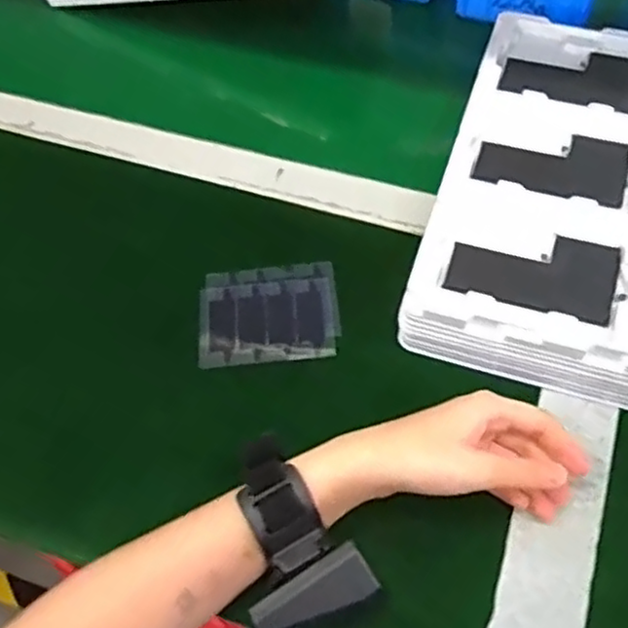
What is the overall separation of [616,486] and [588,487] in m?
0.016

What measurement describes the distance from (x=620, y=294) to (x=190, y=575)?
305 millimetres

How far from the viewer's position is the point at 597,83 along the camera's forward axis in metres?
0.538

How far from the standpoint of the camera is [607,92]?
53.2 centimetres

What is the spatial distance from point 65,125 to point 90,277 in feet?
0.455

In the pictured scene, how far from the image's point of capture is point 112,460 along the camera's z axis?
513mm

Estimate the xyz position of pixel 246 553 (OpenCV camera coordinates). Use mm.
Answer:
(-35, 125, 366)

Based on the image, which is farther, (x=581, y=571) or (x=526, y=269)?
(x=526, y=269)

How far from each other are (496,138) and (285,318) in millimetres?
207

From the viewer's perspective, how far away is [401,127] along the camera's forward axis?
0.703 m

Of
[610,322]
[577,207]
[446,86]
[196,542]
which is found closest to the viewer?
[196,542]

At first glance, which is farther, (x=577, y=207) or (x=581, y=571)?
(x=577, y=207)

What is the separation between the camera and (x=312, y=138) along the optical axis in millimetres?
723

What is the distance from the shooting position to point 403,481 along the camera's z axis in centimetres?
37.2

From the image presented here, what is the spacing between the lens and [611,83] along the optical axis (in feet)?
1.758

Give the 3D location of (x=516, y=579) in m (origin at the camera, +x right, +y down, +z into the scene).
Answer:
(0.117, 0.153, 0.394)

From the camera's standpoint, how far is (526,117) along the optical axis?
51.8 centimetres

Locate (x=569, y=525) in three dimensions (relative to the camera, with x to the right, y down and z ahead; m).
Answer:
(0.153, 0.126, 0.405)

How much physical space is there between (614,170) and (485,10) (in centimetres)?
24.1

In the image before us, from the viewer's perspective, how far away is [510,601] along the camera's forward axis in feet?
1.275

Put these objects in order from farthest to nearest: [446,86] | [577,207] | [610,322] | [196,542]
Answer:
[446,86], [577,207], [610,322], [196,542]

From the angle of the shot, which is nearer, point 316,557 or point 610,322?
point 316,557

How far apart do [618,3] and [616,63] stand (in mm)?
220
